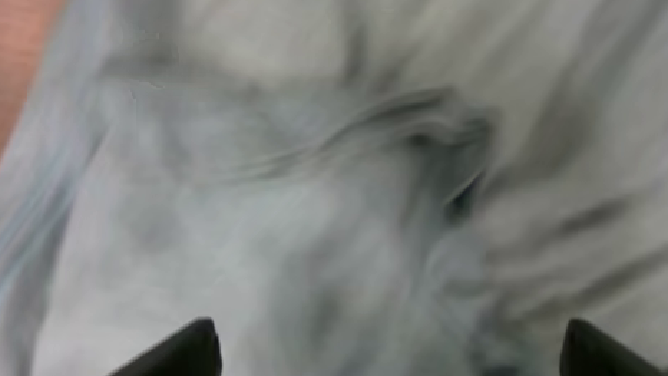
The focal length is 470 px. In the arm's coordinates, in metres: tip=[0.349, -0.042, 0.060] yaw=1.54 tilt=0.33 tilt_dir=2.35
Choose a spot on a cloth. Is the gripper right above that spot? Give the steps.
Cloth: pixel (240, 181)
Spot straight below the gripper: (344, 227)
Offset right in the image ≈ -0.035 m
Offset up in the image ≈ 0.018 m
Image right, in the arm's axes = (cos(yaw), sin(yaw)) = (cos(1.54), sin(1.54)) = (0.031, 1.000)
Image up, in the arm's axes = (-sin(yaw), cos(yaw)) = (-1.000, 0.031)
Move = offset right × image right + offset up × image up = -0.035 × (0.031, 1.000) + 0.018 × (-1.000, 0.031) = (-0.019, -0.034) m
Goal = tip + move = (0.349, -0.042) + (-0.019, -0.034) = (0.330, -0.076) m
Distance to move = √((-0.019)² + (-0.034)²) = 0.039 m
Lined up (within 0.02 m)? 0.039 ≥ 0.02, so no
